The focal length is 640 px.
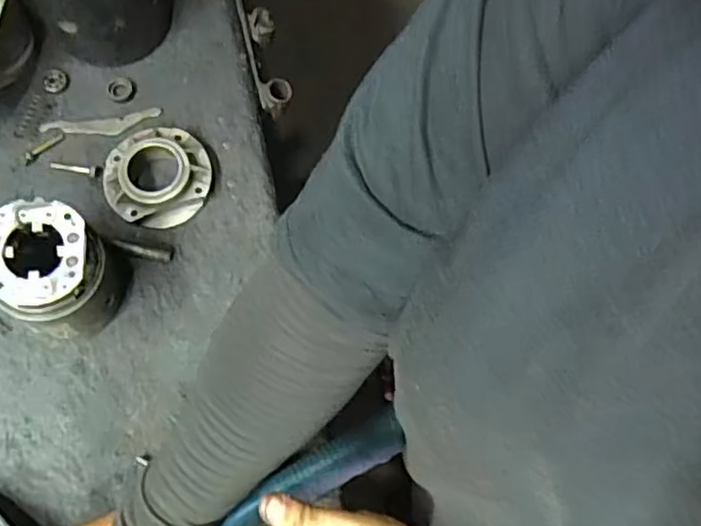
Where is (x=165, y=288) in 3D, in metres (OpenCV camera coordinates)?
(-0.157, 0.021, 0.543)

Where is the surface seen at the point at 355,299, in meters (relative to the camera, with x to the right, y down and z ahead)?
(0.002, 0.017, 0.300)

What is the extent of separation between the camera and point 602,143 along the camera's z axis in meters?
0.176

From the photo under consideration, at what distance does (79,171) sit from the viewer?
1.836 feet

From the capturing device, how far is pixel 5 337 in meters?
0.514

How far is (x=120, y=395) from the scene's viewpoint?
512 mm

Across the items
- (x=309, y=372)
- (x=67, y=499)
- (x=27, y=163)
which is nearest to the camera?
(x=309, y=372)

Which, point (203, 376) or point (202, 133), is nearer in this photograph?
point (203, 376)

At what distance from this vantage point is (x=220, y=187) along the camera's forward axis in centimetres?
56.5

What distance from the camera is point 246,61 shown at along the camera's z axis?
0.603 metres

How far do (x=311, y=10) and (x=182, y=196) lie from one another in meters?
1.185

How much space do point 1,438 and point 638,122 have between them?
499 millimetres

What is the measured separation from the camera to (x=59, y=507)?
0.479 meters

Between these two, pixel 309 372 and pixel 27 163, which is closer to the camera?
pixel 309 372

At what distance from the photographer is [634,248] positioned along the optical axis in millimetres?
178

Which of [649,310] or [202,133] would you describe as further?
[202,133]

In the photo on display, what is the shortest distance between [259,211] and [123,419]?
7.88 inches

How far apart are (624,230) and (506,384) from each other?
0.065m

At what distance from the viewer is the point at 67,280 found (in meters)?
0.426

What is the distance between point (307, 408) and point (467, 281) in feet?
0.516

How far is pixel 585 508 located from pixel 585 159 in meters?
0.117

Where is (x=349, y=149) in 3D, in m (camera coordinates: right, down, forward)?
(-0.001, -0.048, 0.270)

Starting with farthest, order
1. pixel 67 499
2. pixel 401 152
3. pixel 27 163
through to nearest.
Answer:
pixel 27 163 > pixel 67 499 > pixel 401 152
